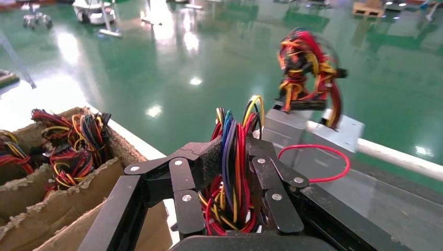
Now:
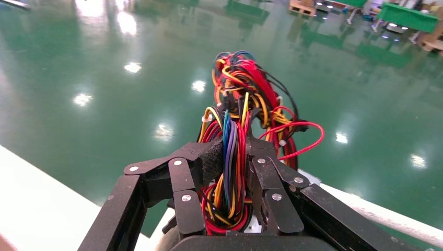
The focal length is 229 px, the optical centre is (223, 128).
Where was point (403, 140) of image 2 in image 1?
out of view
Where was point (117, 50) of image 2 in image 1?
[184, 65]
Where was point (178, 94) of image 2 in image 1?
[238, 100]
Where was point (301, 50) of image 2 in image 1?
[368, 55]
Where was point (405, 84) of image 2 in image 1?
out of view
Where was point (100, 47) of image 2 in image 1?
[172, 63]
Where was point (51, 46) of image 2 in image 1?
[136, 65]
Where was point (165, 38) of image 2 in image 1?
[226, 52]
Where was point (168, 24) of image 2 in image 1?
[229, 39]
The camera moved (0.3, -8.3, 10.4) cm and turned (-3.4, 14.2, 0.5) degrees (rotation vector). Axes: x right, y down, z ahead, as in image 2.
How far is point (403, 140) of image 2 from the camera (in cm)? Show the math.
Same point in image 1: out of view, so can't triangulate
Depth by eye: about 200.2 cm
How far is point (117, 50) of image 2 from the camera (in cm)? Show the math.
Same point in image 1: (184, 65)
Lens distortion: small
Without the rotation = (184, 65) rotated by (3.4, -14.2, -0.5) degrees = (120, 45)
Disparity in y = 45 - 50 = -5 px, too small to triangulate
Depth by eye: about 212.5 cm
